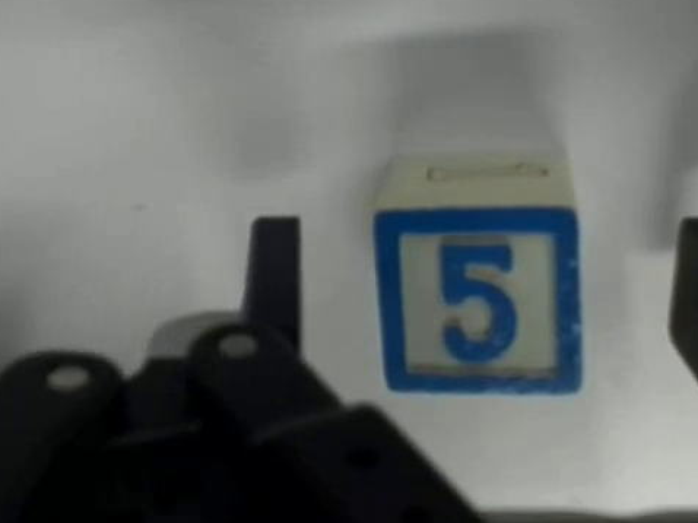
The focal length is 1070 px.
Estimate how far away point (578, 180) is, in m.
0.18
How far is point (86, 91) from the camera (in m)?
0.20
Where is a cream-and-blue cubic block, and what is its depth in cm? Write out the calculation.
Location: (478, 222)
Edges: (376, 278), (578, 271)
Apparent size = √((578 − 376)² + (278 − 271)²) = 202 px
True size ≈ 2.9 cm
Depth = focal length × true size ÷ apparent size = 1070 × 2.9 ÷ 202 = 15.4 cm
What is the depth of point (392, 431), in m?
0.10
